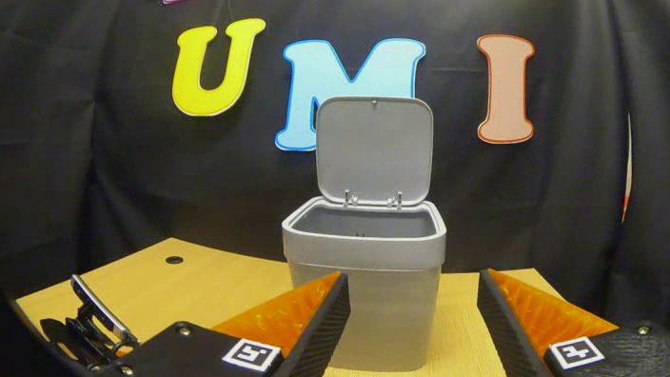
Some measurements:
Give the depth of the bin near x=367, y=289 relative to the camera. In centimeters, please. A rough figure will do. 35
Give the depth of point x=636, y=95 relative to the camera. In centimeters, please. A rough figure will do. 42
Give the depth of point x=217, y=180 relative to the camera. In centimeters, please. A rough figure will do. 81
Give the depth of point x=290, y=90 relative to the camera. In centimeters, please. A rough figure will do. 70
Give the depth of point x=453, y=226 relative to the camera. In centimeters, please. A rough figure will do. 71
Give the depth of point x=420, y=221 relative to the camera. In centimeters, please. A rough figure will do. 49
